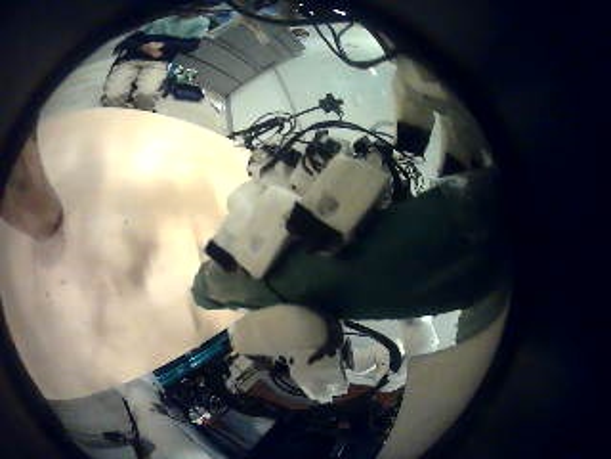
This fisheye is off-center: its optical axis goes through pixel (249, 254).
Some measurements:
greater camera distance (the spot at pixel (x=136, y=343), the spot at pixel (x=174, y=207)): the spot at pixel (x=174, y=207)
the spot at pixel (x=195, y=171) range from camera: 0.412 m
camera proximity the spot at pixel (x=197, y=262) vs the spot at pixel (x=216, y=125): the spot at pixel (x=197, y=262)
3D dist the spot at pixel (x=197, y=262) to the spot at pixel (x=136, y=343): 0.282 m
straight-line distance the spot at pixel (x=180, y=163) to the spot at pixel (x=216, y=125): 1.559 m
lens-to-spot at pixel (x=193, y=180) distance: 0.408 m
Euclidean distance the spot at pixel (x=174, y=207) to the spot at pixel (x=193, y=180): 0.118 m
estimated depth of the spot at pixel (x=180, y=163): 0.368 m
